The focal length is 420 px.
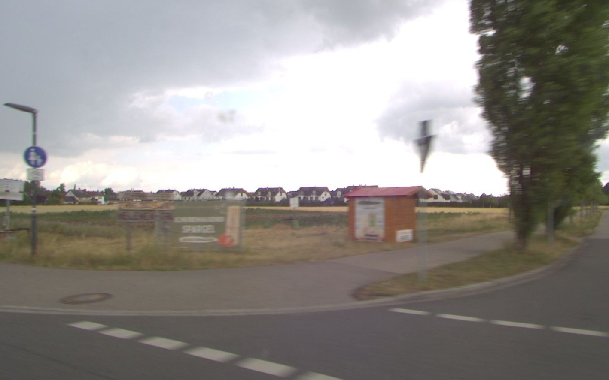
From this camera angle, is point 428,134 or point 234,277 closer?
point 428,134

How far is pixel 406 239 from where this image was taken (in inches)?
730

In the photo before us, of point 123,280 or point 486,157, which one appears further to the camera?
point 486,157

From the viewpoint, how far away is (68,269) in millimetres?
10469

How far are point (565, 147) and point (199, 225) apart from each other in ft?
39.6

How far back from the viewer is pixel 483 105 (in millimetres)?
12825

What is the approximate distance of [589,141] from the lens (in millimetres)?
17255

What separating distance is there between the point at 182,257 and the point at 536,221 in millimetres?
10129

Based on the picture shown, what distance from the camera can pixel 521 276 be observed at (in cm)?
930

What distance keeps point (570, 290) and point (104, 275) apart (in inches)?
388

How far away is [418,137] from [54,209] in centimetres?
7906

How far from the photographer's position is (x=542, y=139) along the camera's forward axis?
1177 centimetres

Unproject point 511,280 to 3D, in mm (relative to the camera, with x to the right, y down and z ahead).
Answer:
(4533, 1899, 8927)

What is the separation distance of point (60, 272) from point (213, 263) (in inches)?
133

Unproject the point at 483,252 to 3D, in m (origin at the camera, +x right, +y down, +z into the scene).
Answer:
(5.85, 1.97, 13.37)

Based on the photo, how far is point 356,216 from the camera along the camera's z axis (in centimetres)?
1849

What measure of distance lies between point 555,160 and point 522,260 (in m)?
2.83

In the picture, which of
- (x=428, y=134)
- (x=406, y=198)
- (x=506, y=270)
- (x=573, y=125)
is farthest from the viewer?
(x=406, y=198)

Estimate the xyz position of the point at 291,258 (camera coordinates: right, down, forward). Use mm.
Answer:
(-345, 1899, 12054)

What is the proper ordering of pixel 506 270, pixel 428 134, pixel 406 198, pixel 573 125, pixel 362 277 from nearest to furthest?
pixel 428 134 → pixel 362 277 → pixel 506 270 → pixel 573 125 → pixel 406 198

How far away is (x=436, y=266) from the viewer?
10.4m

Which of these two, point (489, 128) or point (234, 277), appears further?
point (489, 128)

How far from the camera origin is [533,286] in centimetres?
859
